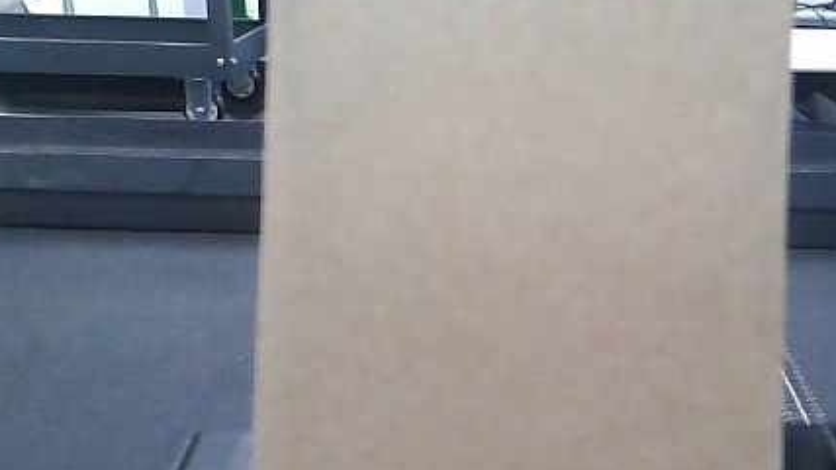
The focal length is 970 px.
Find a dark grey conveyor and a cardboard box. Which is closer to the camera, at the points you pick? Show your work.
Dark grey conveyor: at (30, 376), depth ~ 70.6 cm
Cardboard box: at (529, 141), depth ~ 9.1 cm
Depths: 9.1 < 70.6
Closer: cardboard box
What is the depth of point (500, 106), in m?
0.091
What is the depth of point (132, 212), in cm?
97.6
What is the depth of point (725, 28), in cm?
9.1
